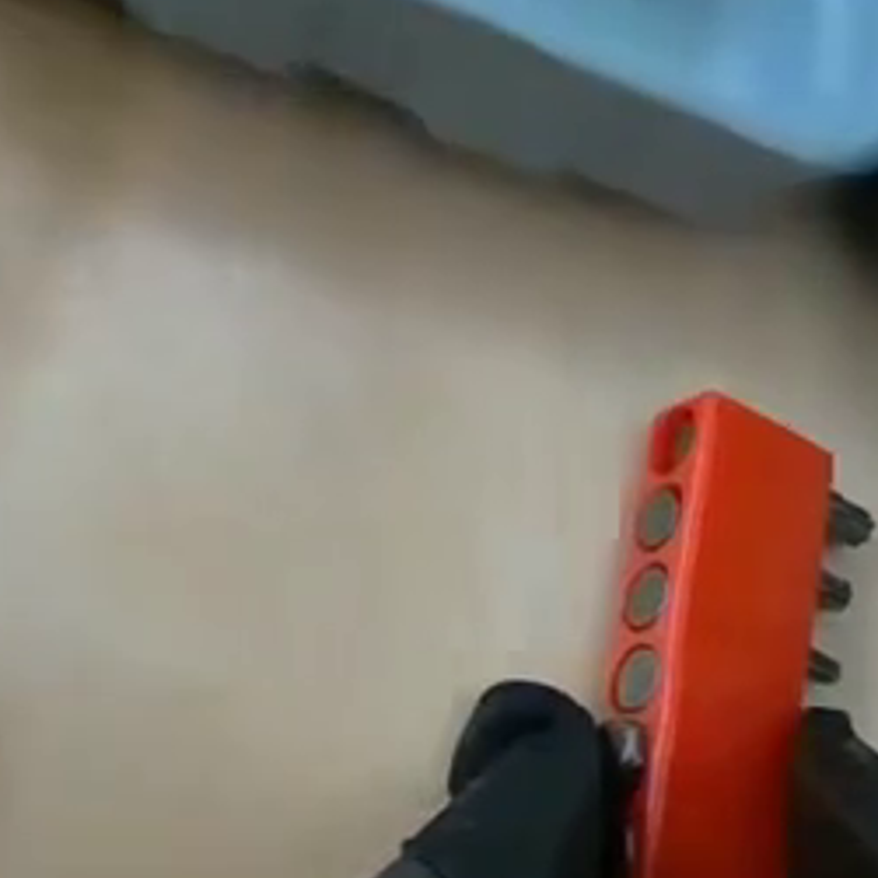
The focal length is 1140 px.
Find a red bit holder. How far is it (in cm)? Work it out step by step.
Position in the image: (722, 624)
Edges: (614, 649), (806, 689)
Apparent size = sqrt((806 - 614)**2 + (689 - 649)**2) = 196 px
Real size ~ 1.8 cm
Distance from the camera = focal length * real size / apparent size = 1140 * 1.8 / 196 = 10.5 cm
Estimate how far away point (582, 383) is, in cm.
10.6
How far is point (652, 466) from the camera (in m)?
0.11
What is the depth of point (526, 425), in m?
0.10
